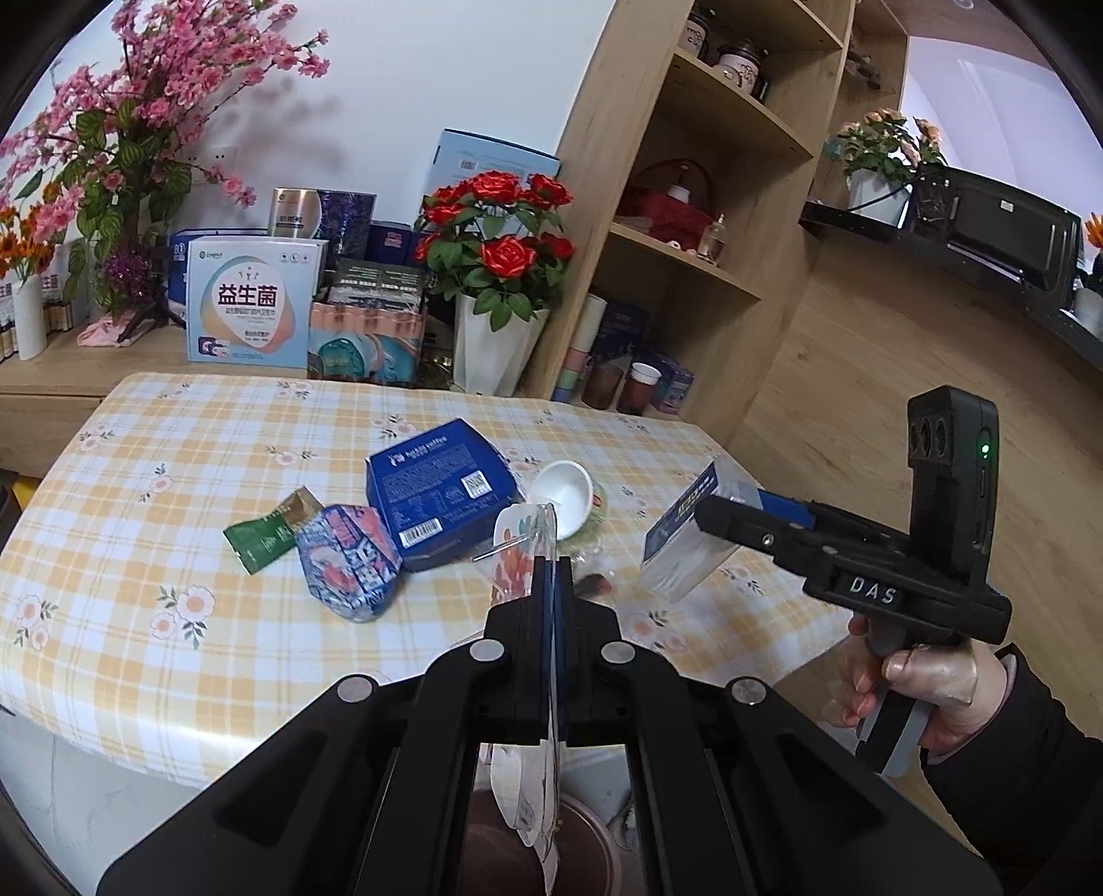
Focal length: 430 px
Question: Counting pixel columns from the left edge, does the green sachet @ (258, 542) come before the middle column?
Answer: yes

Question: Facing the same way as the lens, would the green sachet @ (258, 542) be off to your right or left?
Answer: left

